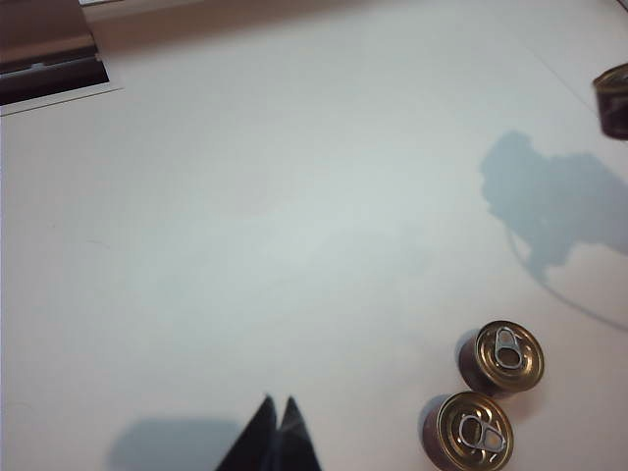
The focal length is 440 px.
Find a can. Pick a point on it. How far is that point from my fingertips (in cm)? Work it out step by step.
Where the fingertips would meet: pixel (278, 415), depth ≈ 9.5 cm
Can: pixel (467, 431), depth ≈ 30.9 cm
Ahead = object depth − fingertip depth = 30.9 − 9.5 = 21.4 cm
Right of the fingertips ≈ 10.9 cm
Down from the fingertips ≈ 9.6 cm
Straight-line distance = √(ahead² + right² + down²) = √(21.4² + 10.9² + 9.6²) = 25.9 cm
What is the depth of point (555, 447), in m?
0.344
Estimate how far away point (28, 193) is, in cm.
40.6
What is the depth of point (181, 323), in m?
0.361
